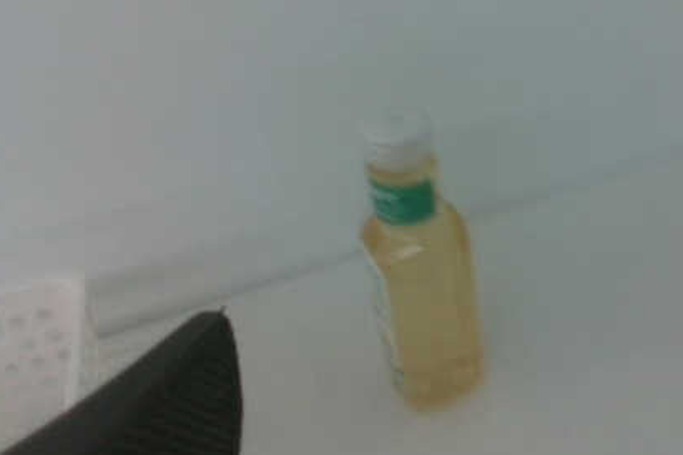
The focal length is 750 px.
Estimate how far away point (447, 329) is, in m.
0.468
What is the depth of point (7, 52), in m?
0.460
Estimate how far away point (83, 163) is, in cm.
51.5
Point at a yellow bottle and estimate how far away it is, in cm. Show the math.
Location: (417, 281)
Endpoints: (370, 270), (471, 249)
Size in pixels = √((471 - 370)² + (270 - 249)²) = 103 px
True size ≈ 6.1 cm
Distance from the camera = focal length · true size / size in pixels = 750 · 6.1 / 103 = 44.4 cm
